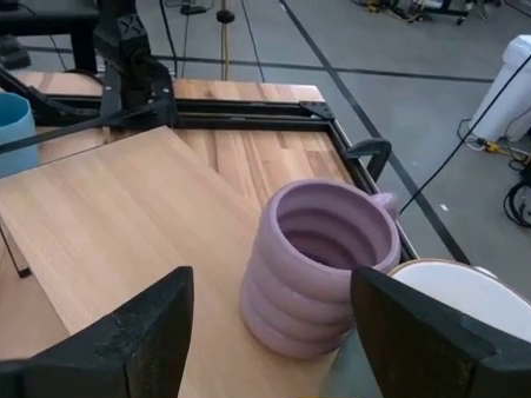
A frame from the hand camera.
**Does the lavender mug @ (329,230) appear on the left or right relative to the tool tip?
[a] right
[b] left**
[a] right

**What's the approach-axis offset to the lavender mug @ (329,230) from the fingertips?
[a] 0.084 meters
[b] 0.158 meters
[c] 0.557 meters
[d] 0.297 meters**
[b] 0.158 meters

